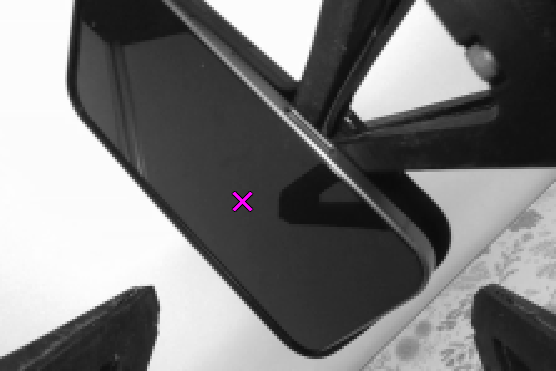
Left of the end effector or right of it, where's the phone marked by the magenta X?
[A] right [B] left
B

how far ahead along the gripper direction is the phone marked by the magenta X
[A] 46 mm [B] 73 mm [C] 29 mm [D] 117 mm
C

